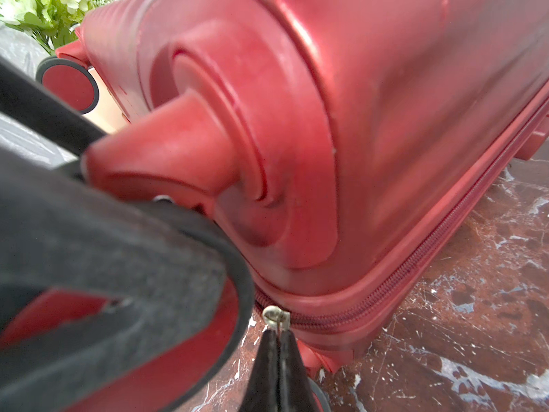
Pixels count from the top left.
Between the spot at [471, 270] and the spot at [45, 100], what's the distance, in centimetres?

They're about 32.2 cm apart.

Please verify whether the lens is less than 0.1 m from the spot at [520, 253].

no

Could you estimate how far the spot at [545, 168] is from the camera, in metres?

I'd estimate 0.289 m.

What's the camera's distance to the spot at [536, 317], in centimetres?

The depth is 19.4 cm.

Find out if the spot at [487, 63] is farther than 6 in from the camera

no

